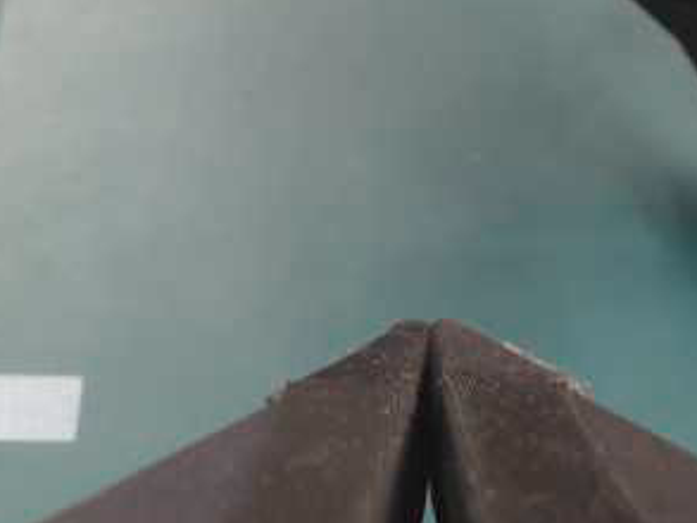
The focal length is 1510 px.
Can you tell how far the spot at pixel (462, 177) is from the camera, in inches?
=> 14.6 inches
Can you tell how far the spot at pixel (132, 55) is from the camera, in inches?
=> 15.7 inches
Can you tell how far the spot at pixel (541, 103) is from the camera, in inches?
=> 15.4 inches
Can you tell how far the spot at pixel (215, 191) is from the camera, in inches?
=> 14.4 inches
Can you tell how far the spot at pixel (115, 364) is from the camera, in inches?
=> 12.9 inches
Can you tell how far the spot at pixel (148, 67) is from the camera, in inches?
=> 15.6 inches
